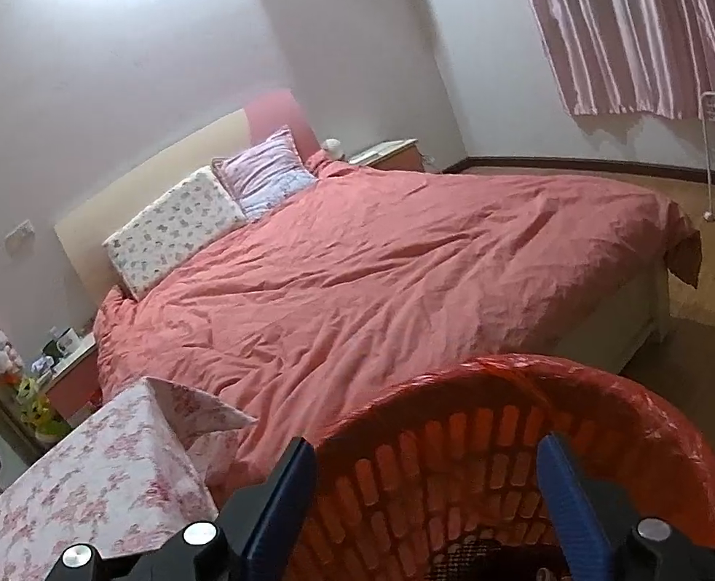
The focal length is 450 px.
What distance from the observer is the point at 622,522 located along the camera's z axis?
0.071m

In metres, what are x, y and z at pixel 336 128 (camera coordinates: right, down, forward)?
(-0.146, -0.966, 2.566)

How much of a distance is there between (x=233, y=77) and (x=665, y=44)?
2144mm

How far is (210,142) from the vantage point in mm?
2164

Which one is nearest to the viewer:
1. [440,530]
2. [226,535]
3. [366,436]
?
[226,535]

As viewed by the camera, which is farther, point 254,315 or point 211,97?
point 211,97

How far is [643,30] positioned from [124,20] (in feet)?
8.376

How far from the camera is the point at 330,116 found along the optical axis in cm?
253.3

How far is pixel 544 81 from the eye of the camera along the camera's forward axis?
2.213 meters

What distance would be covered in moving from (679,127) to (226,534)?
7.790 feet

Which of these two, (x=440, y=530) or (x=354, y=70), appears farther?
(x=354, y=70)

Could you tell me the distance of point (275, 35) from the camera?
2260 millimetres

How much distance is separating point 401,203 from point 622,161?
148.8 centimetres

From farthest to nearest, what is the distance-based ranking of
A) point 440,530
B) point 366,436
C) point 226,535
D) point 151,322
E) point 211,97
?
point 211,97, point 151,322, point 440,530, point 366,436, point 226,535

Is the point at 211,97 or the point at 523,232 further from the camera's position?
the point at 211,97

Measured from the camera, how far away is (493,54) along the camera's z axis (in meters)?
2.389

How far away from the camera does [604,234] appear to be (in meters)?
0.808

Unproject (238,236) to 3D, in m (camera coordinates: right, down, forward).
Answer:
(-0.536, -0.242, 1.956)

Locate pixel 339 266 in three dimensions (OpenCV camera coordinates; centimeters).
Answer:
(-4.8, -6.4, 120.4)

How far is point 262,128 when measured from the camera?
2271mm

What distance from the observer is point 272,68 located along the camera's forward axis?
7.542 ft

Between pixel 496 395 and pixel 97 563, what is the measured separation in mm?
251

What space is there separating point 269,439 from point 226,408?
5.28 inches
